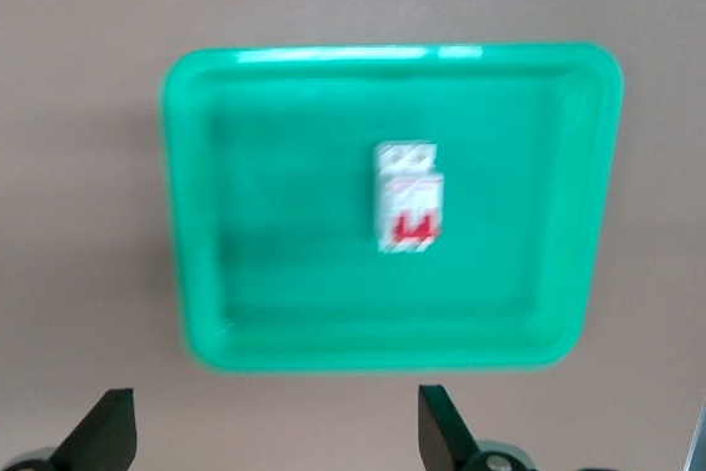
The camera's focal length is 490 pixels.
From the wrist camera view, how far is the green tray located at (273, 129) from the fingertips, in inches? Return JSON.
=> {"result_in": 10.0}
